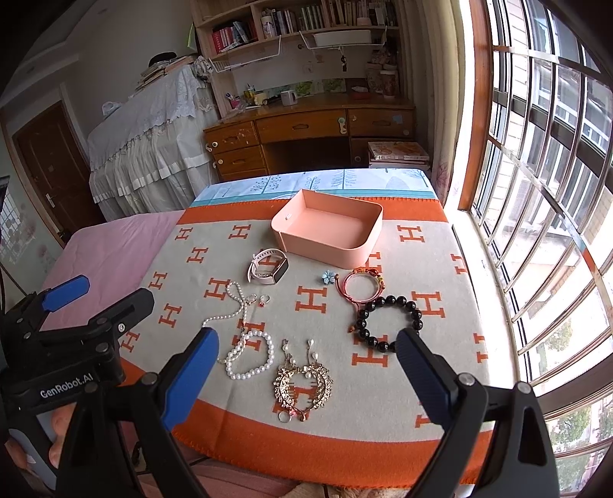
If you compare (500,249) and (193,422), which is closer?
(193,422)

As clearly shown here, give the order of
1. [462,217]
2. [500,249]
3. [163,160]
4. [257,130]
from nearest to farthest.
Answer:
[500,249] → [462,217] → [257,130] → [163,160]

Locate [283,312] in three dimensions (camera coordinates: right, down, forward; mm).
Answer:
(-36, 72, 341)

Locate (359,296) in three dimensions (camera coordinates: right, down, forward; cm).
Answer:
(7.6, 4.8, 33.6)

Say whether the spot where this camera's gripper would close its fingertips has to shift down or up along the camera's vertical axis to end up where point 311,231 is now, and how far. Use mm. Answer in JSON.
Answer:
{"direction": "up", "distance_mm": 99}

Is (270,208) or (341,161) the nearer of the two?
(270,208)

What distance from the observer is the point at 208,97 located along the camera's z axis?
3.840ft

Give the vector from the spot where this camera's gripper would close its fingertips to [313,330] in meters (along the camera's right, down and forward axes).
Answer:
(0.007, 0.055, 0.185)

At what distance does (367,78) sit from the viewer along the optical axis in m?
1.121

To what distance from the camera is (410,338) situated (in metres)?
0.095

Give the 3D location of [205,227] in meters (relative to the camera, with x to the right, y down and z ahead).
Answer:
(-0.248, -0.090, 0.530)

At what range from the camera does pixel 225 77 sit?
1179 millimetres

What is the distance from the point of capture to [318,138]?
1.227m

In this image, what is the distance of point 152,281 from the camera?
44.0cm

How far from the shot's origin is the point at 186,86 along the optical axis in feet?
3.290

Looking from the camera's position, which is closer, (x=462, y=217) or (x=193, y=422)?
(x=193, y=422)

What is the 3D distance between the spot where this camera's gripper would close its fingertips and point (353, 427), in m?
0.185

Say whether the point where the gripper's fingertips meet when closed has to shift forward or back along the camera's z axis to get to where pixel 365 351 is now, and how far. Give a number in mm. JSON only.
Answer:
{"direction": "forward", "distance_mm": 152}

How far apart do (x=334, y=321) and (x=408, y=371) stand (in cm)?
22.8

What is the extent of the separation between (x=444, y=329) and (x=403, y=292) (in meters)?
0.086

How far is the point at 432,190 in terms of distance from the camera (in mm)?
484

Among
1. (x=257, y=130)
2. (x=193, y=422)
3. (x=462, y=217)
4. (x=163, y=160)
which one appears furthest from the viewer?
(x=163, y=160)

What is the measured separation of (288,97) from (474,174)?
40.41 inches

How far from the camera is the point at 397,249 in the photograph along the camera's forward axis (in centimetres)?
38.2

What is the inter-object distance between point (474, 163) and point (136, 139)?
6.746 ft

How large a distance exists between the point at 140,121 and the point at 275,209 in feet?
5.137

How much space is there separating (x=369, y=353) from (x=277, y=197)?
0.420 m
